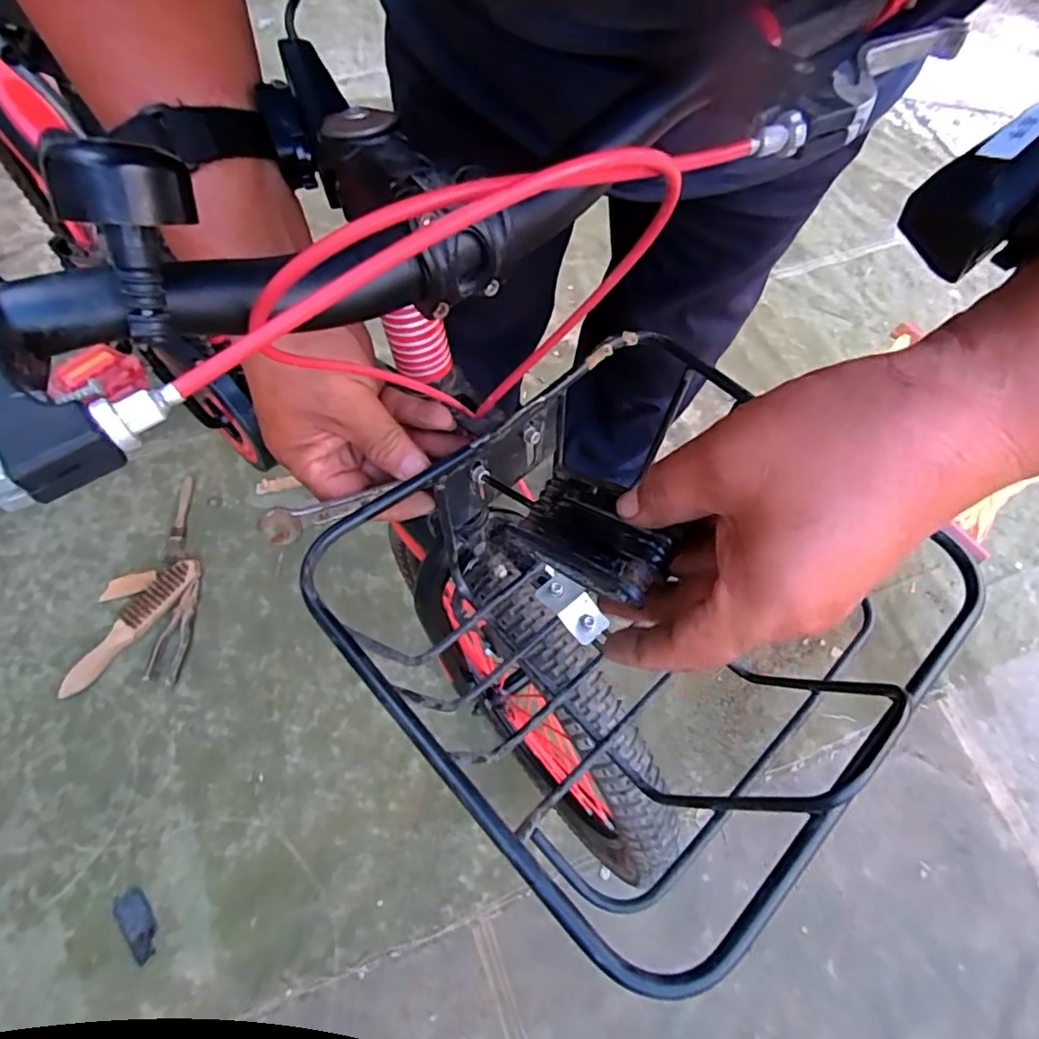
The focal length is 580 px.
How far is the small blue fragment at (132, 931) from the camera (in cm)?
77.2
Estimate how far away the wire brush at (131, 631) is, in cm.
90.0
